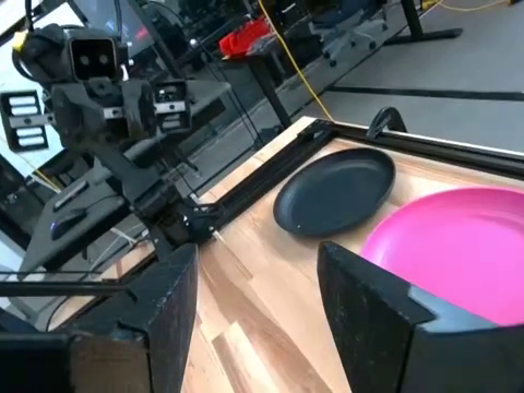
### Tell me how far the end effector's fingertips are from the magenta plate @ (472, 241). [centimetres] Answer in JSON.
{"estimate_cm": 37.5}

